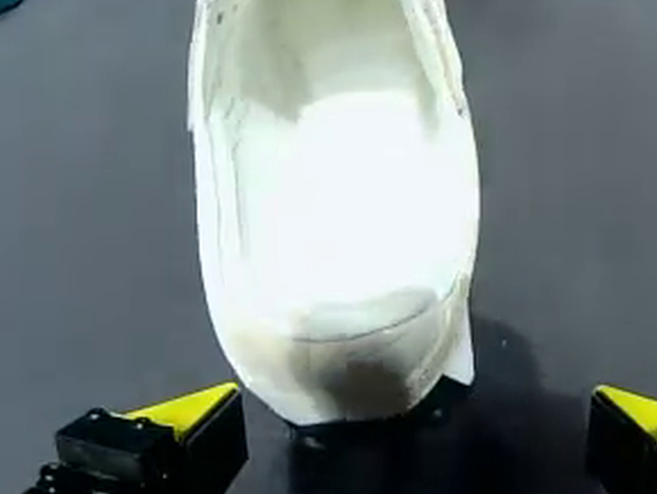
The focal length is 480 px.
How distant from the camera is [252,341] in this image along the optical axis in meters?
0.146

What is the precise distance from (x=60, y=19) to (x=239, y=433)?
35.6 cm

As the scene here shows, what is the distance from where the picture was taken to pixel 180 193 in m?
0.241

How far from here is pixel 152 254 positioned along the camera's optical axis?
23.4cm

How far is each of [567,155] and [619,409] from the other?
0.551ft

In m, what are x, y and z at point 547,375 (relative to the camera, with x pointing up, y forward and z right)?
(-0.058, 0.189, 0.093)

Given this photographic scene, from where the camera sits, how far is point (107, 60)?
28.2cm

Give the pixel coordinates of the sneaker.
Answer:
(331, 182)

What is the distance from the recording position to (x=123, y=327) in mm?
225

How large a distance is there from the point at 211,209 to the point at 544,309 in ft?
0.481

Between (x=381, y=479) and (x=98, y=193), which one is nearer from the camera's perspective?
(x=381, y=479)

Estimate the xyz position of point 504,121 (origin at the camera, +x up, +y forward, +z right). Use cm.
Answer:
(6.5, 22.8, 8.8)

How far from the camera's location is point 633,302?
0.191 metres

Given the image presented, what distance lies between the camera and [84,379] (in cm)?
22.0

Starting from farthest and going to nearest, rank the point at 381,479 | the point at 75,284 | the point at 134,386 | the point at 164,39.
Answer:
the point at 164,39 → the point at 75,284 → the point at 134,386 → the point at 381,479

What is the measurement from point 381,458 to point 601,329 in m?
0.115

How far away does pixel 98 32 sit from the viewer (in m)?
0.293

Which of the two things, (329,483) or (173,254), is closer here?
(329,483)
